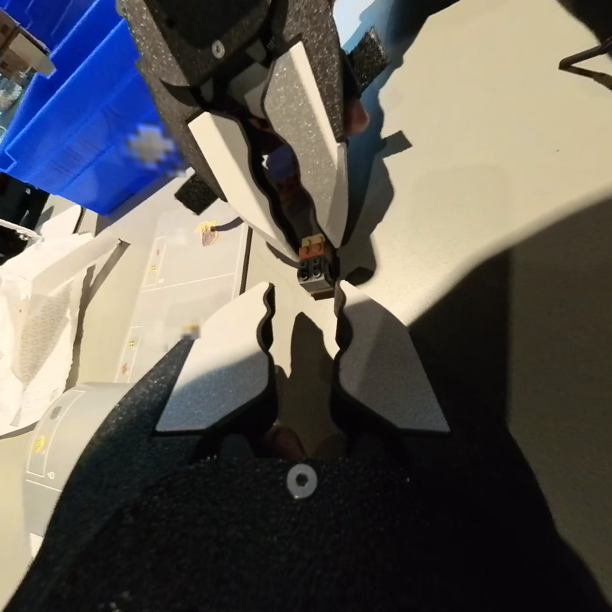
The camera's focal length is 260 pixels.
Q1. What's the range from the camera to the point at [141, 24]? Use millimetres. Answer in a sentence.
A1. The range from the camera to the point at [141, 24] is 114 millimetres.

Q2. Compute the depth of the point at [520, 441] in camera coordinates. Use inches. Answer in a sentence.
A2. The distance between the lens and the point at [520, 441] is 4.1 inches.

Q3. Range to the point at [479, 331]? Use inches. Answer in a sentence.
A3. The point at [479, 331] is at a depth of 4.8 inches.

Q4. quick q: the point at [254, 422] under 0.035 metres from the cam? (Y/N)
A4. N

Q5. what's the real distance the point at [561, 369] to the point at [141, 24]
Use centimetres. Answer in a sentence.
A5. The distance from the point at [561, 369] to the point at [141, 24] is 23.2 centimetres.

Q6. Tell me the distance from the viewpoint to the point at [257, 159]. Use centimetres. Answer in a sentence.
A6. Relative to the camera, the point at [257, 159] sits at a depth of 14.2 centimetres.

